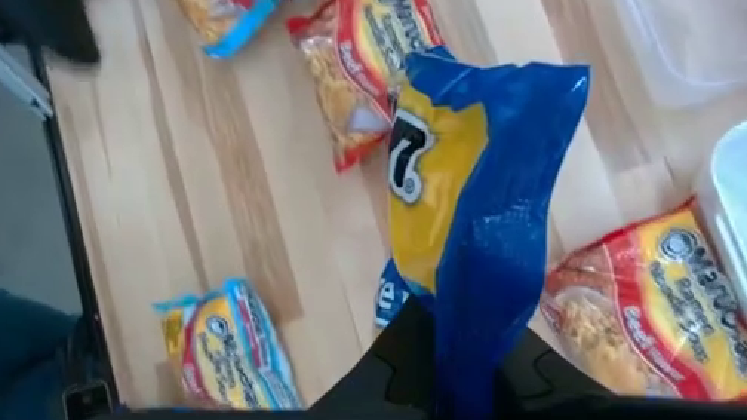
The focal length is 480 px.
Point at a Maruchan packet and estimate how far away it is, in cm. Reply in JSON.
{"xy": [371, 25], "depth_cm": 36.2}
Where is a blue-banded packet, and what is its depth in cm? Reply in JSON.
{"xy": [223, 342], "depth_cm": 38.2}
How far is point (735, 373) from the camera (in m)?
0.282
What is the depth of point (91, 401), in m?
0.451
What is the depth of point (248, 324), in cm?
38.2
